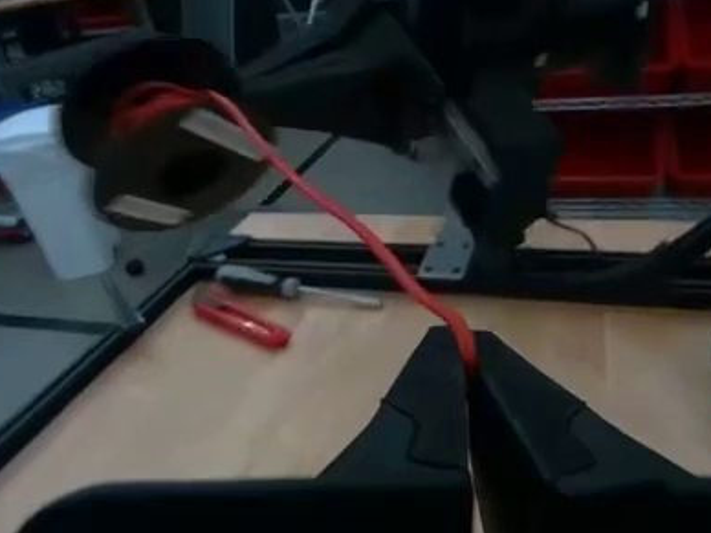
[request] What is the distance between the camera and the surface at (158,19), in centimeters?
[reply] About 385.0 centimeters.
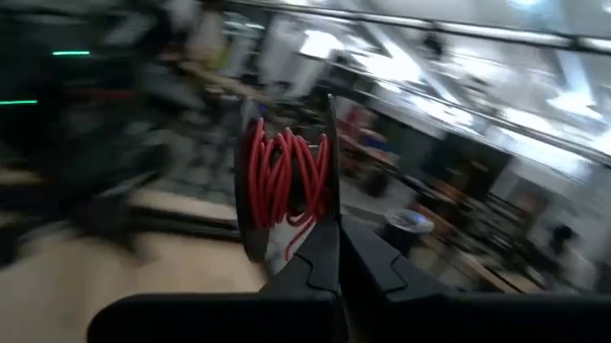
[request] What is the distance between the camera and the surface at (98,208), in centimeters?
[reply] About 31.0 centimeters.
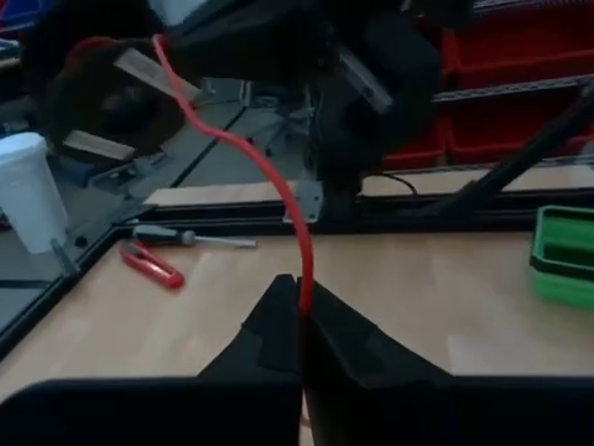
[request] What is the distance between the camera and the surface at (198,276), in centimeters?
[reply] About 51.7 centimeters.
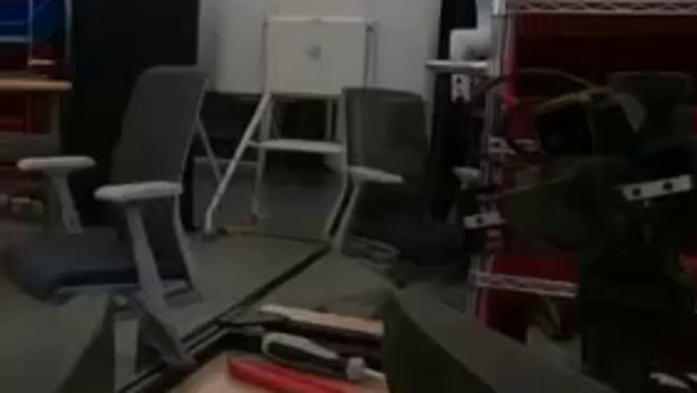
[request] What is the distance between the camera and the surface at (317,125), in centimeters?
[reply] About 562.4 centimeters.
